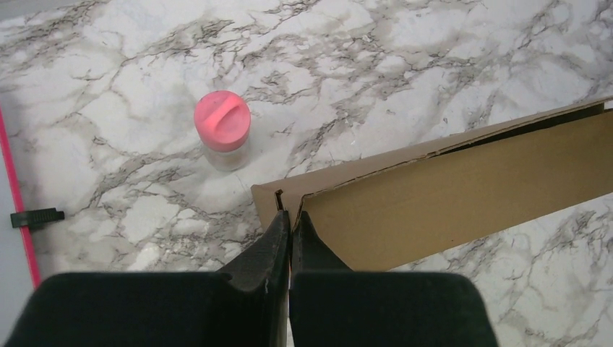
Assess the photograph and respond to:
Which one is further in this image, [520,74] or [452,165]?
[520,74]

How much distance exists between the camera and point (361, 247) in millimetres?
179

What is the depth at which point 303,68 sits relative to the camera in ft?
1.263

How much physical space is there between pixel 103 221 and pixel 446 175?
323 mm

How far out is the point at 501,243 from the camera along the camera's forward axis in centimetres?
40.9

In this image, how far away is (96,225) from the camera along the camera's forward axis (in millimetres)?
315

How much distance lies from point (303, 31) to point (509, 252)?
1.287ft

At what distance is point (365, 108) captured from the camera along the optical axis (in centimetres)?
39.5

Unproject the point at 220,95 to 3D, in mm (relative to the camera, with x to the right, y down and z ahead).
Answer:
(-66, -61, 230)

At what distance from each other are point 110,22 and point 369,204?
0.359 m

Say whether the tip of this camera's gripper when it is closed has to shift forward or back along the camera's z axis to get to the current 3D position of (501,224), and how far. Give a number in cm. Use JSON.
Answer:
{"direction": "forward", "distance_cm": 5.5}

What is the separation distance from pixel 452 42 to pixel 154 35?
0.389 meters

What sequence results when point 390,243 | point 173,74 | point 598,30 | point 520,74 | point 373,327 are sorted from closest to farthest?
point 373,327
point 390,243
point 173,74
point 520,74
point 598,30

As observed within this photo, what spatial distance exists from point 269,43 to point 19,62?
0.262 meters

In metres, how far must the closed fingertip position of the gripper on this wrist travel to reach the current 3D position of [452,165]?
0.109

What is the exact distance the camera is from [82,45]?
33.6 cm

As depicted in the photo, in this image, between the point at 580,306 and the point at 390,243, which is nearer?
the point at 390,243

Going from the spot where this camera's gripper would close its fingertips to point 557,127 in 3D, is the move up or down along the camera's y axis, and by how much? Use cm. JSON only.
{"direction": "up", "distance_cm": 5.3}

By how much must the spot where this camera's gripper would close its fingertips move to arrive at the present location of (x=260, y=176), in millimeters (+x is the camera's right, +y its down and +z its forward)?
(-48, -20, 207)

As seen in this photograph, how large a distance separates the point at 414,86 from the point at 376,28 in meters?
0.092

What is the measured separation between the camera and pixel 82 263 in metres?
0.308

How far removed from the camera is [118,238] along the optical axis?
31.8 cm

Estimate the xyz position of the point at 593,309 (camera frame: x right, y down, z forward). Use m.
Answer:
(0.387, 0.180, 0.424)

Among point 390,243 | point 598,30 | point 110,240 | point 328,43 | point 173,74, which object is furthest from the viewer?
point 598,30

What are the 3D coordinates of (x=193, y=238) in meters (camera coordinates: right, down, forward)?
(-0.124, 0.065, 0.332)

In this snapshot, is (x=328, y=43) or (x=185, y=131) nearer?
(x=185, y=131)

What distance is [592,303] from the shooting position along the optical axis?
425 mm
